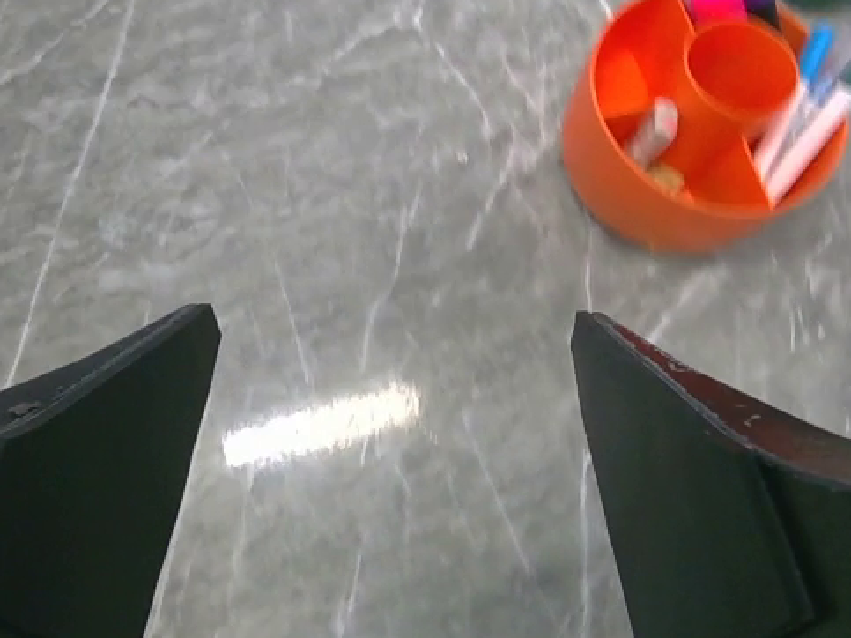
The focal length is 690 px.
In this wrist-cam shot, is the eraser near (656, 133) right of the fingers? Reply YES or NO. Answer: YES
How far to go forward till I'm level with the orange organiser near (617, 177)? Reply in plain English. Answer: Along where the gripper points, the separation between its tips and the orange organiser near (617, 177) is 19.1 cm.
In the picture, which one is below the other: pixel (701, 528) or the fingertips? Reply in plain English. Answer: In the picture, pixel (701, 528) is below the fingertips.
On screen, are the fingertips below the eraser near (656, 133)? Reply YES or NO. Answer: YES.
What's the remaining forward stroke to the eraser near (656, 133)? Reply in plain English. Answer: In the pointing direction, the distance still to close between the jaws and the eraser near (656, 133) is 20.1 cm.
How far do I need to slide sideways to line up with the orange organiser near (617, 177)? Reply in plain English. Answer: The lateral offset of the orange organiser near (617, 177) from the gripper fingertips is 11.3 cm right.
